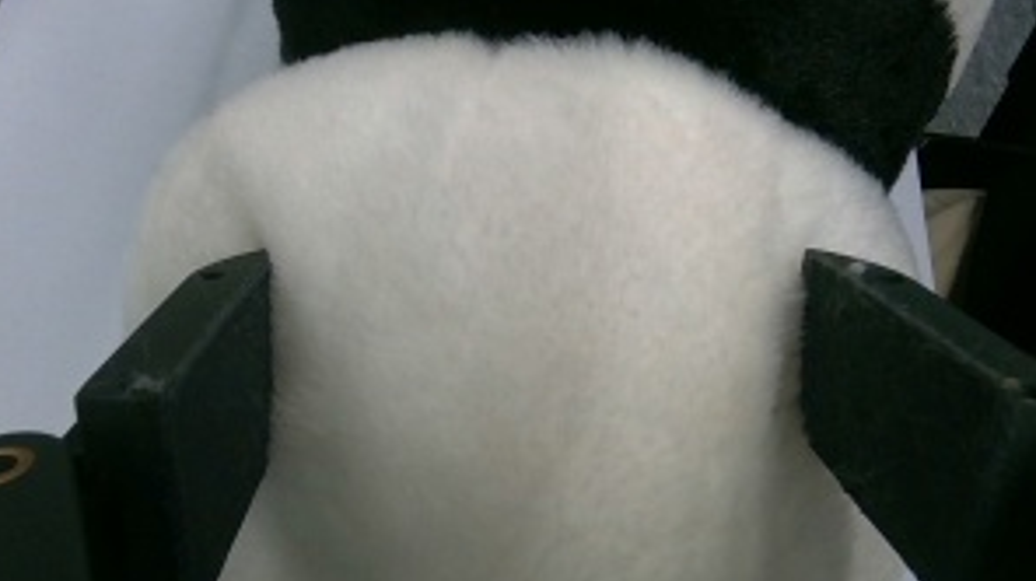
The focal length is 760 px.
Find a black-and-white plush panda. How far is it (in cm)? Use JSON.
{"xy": [628, 26], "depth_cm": 9.0}
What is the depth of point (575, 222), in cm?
8.2
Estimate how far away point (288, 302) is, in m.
0.09
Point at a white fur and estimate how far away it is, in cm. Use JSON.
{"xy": [537, 211], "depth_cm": 8.2}
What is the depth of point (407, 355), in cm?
8.2
